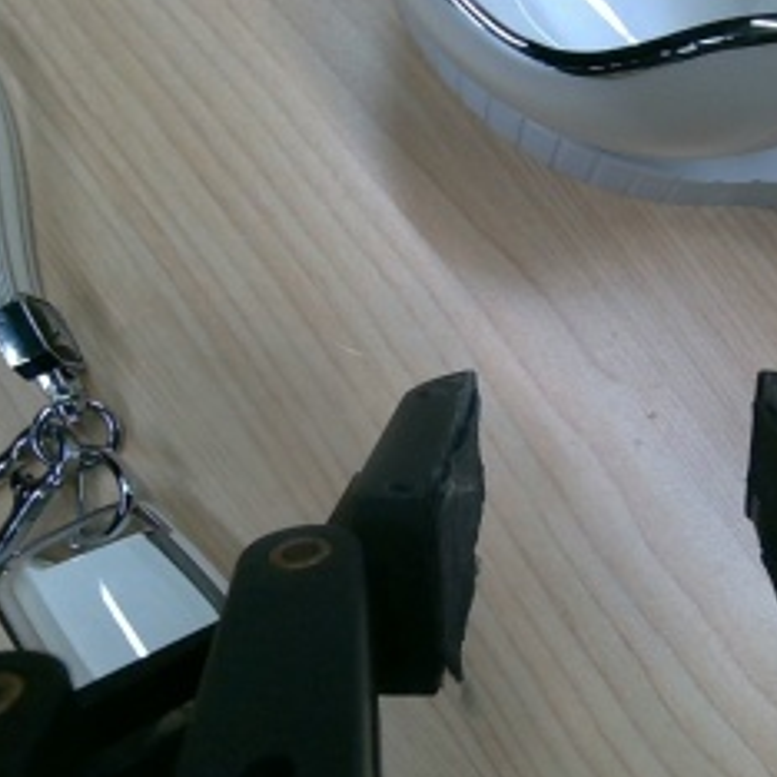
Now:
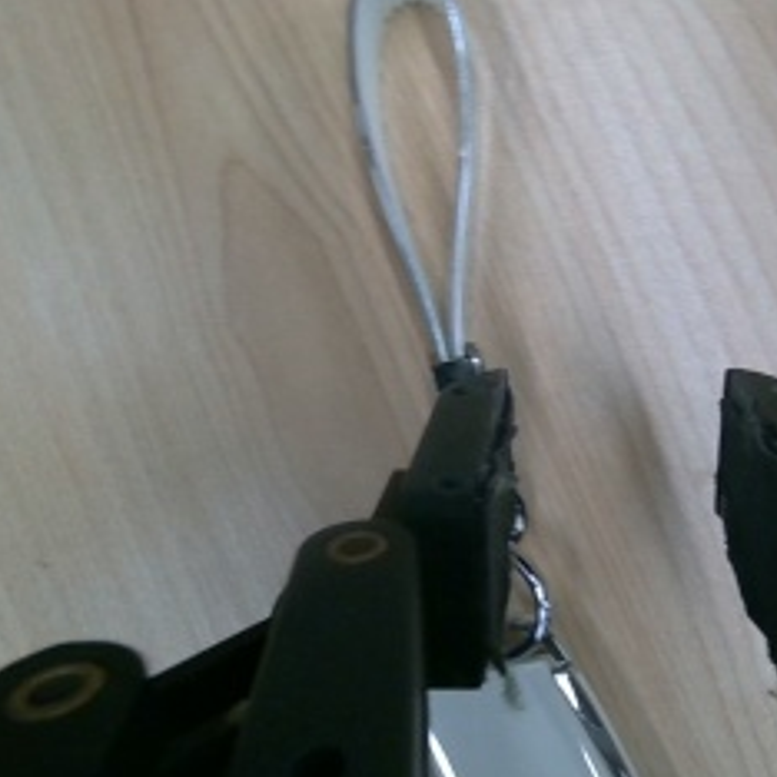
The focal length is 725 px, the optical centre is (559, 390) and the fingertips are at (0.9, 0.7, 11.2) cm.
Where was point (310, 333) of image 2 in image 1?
out of view
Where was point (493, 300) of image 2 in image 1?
[59, 262]
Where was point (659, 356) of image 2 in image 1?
[207, 279]
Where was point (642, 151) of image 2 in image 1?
[161, 123]
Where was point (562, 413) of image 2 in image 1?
[137, 339]
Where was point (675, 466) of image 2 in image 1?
[241, 364]
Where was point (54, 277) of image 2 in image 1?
out of view
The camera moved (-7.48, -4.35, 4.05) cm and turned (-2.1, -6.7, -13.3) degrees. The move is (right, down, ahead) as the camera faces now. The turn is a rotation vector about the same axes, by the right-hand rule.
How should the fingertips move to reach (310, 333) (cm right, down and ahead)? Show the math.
Same point in image 1: out of view, so can't triangulate
Depth by eye ≈ 14.0 cm
Right of the camera = (x − centre x) × depth ÷ focal length = (310 − 559) × 14.0 ÷ 725 = -4.8 cm
Down from the camera = (y − centre y) × depth ÷ focal length = (333 − 390) × 14.0 ÷ 725 = -1.1 cm
From the fingertips = (right, down, depth) − fingertips = (-4.8, -1.1, 14.0) − (0.9, 0.7, 11.2) = (-5.7, -1.8, 2.8) cm
Between the fingers? no
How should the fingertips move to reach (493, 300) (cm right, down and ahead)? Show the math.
Same point in image 1: (59, 262)
Lens distortion: small
With the camera's turn undone = (59, 262) rotated by (2.1, 6.7, 13.3) degrees = (213, 148)
Disparity in x = 213 − 493 = -280 px
Pixels from centre = 213 − 559 = -346 px
Depth = (focal length × move right − pixels from centre × move ahead) ÷ disparity = (725 × (-7.48) − (-346) × 4.05) ÷ (-280) = (-5423 − (-1401.3)) ÷ (-280) = -4021.7 ÷ (-280) = 14.4 cm
Right of the camera = (x − centre x) × depth ÷ focal length = (493 − 559) × 14.4 ÷ 725 = -1.3 cm
Down from the camera = (y − centre y) × depth ÷ focal length = (300 − 390) × 14.4 ÷ 725 = -1.8 cm
From the fingertips = (right, down, depth) − fingertips = (-1.3, -1.8, 14.4) − (0.9, 0.7, 11.2) = (-2.2, -2.5, 3.2) cm
Between the fingers? no
